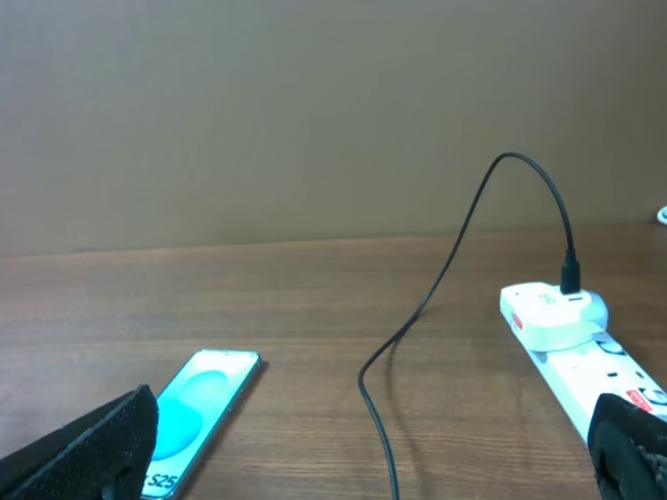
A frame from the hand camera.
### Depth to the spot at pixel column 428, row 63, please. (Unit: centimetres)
53.6 centimeters

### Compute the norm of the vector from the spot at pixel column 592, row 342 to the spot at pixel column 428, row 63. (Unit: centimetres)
37.1 centimeters

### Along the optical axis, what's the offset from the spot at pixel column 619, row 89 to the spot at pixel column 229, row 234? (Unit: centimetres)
17.8 centimeters

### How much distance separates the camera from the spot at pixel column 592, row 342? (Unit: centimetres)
33.6 centimeters

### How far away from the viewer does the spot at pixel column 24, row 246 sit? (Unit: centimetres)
76.1 centimeters

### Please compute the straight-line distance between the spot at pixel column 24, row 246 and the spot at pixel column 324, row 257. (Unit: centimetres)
50.6 centimeters

